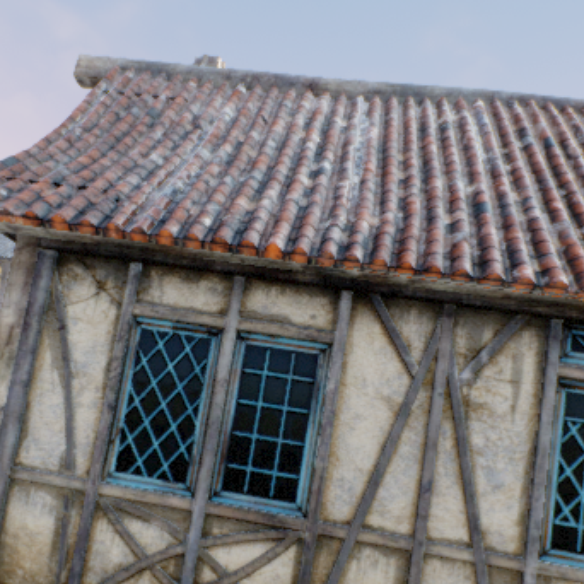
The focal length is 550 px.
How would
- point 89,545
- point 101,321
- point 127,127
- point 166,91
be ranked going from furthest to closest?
point 166,91, point 127,127, point 101,321, point 89,545

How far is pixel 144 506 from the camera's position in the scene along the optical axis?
3966mm

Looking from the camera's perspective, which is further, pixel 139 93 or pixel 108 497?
pixel 139 93

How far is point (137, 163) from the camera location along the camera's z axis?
5318 mm

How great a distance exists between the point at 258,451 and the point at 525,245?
8.53 feet

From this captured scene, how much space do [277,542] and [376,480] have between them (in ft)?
2.88

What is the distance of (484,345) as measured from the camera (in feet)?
14.0

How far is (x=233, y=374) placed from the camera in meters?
4.24

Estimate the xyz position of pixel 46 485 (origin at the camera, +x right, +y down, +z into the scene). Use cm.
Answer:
(-194, 153, 402)

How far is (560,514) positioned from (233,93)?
5.69 meters

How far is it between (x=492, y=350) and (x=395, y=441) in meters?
1.01

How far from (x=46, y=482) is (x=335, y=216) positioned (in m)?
3.10

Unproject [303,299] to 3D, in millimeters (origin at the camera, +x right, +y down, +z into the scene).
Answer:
(75, 83, 4395)

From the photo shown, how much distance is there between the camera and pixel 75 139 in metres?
5.74

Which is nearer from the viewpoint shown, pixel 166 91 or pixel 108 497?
pixel 108 497

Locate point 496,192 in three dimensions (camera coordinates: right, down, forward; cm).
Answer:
(181, -85, 522)

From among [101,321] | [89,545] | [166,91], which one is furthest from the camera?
[166,91]

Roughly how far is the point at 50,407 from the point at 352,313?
2532mm

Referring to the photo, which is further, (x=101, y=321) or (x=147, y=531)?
(x=101, y=321)

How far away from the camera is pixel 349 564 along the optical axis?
12.6ft

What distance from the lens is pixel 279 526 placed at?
153 inches

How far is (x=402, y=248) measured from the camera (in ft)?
13.9

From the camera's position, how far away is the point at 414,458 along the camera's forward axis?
4033 mm
